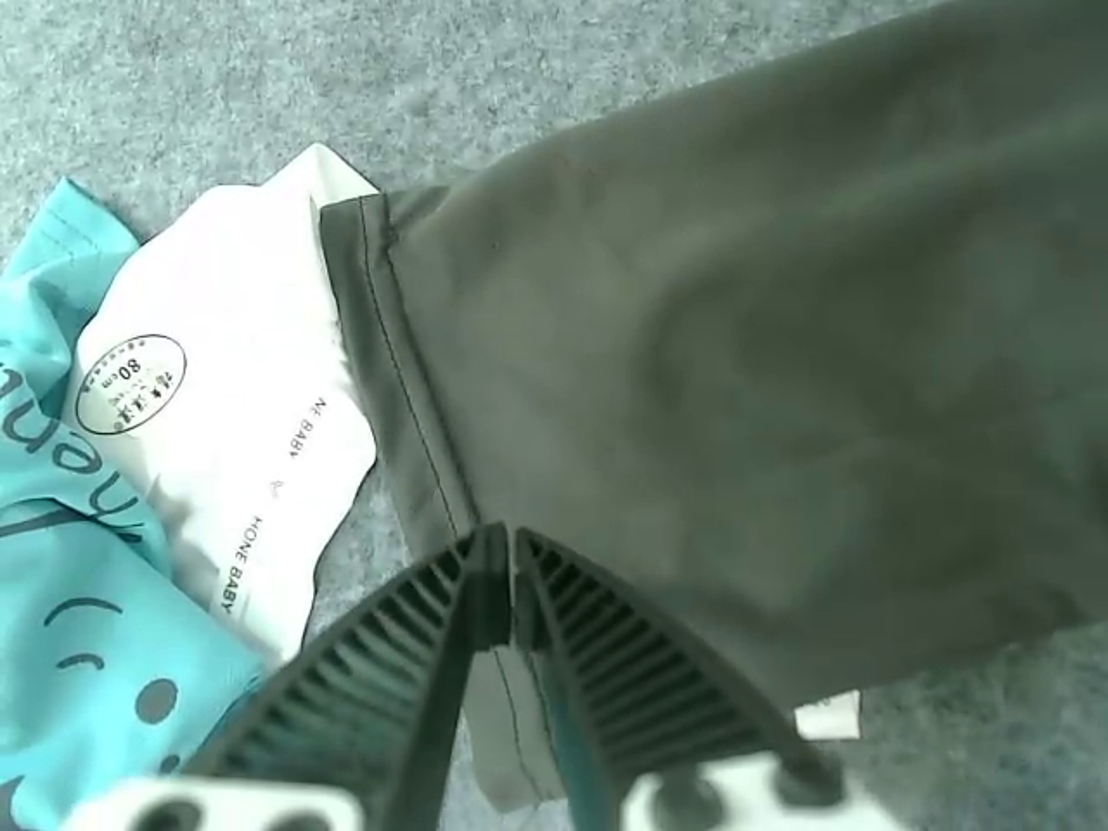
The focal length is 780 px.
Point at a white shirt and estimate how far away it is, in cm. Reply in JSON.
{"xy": [227, 399], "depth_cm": 21.9}
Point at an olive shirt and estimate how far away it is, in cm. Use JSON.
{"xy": [745, 347], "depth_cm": 20.1}
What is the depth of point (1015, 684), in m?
0.189
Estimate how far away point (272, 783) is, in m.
0.077
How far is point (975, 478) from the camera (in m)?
0.191
